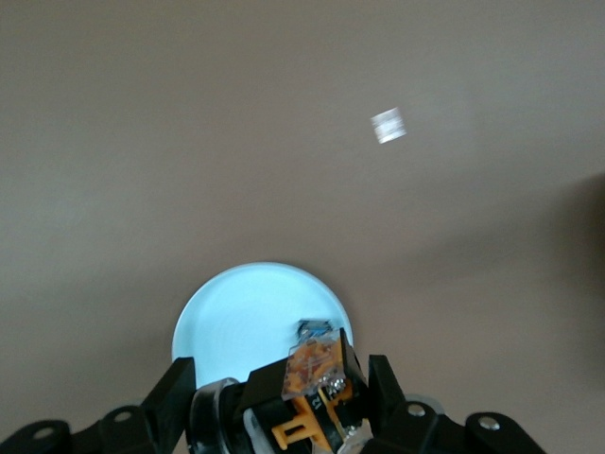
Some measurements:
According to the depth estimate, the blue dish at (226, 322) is 39.1 centimeters from the camera.
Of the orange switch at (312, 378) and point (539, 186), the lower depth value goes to the orange switch at (312, 378).
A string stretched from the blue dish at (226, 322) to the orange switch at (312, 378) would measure 27.9 centimeters.
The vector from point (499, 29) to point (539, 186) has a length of 17.3 centimeters.
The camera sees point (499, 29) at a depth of 38.2 centimeters.
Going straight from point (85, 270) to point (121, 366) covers 11.0 centimeters.
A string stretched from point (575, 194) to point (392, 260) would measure 21.8 centimeters.
